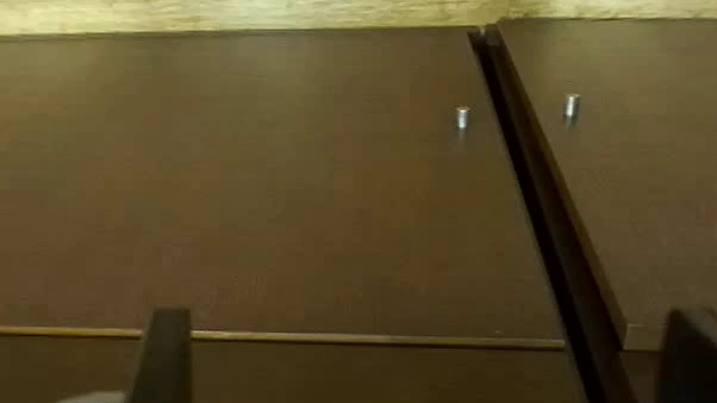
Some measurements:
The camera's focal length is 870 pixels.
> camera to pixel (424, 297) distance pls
The estimated depth of pixel (424, 297) from the camera is 52.3cm.
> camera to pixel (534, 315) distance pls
The estimated depth of pixel (534, 315) from the camera is 50.6cm.
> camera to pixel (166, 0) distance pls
The estimated depth of pixel (166, 0) from the camera is 115.5cm.
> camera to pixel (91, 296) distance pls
The estimated depth of pixel (91, 296) from the camera is 52.7cm.
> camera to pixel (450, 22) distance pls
The estimated depth of pixel (450, 22) from the camera is 116.3cm.
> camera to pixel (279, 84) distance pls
The estimated depth of pixel (279, 84) from the camera is 93.3cm.
